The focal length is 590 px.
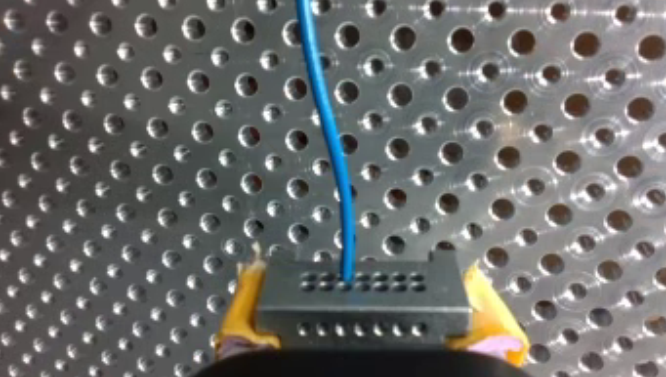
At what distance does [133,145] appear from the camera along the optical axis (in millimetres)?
252

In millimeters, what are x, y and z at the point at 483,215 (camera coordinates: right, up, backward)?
(57, -10, -220)

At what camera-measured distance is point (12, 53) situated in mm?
253

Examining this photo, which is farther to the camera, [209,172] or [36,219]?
[36,219]

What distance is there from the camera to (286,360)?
82 millimetres

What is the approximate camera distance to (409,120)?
216 mm

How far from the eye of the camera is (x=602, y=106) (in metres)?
0.197

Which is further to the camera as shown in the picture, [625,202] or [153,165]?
[153,165]

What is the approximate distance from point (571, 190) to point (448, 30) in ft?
0.236

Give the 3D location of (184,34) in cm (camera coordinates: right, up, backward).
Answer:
(-5.6, 5.9, -22.9)

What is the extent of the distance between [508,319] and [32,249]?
24.4 centimetres

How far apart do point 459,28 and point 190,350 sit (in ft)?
0.624

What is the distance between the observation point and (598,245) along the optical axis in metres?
0.212

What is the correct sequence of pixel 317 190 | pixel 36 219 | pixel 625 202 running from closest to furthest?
pixel 625 202, pixel 317 190, pixel 36 219

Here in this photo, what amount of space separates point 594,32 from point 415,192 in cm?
8.2

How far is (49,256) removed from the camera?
0.934 feet

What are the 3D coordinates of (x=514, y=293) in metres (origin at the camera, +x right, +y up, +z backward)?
(0.071, -0.041, -0.228)

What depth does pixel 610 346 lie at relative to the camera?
224 mm

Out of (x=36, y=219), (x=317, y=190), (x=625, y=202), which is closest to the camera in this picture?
(x=625, y=202)

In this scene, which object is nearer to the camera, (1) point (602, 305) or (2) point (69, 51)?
(1) point (602, 305)

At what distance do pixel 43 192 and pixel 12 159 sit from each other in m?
0.020

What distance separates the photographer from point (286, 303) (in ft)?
0.377

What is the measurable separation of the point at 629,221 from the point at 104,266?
22.5 cm
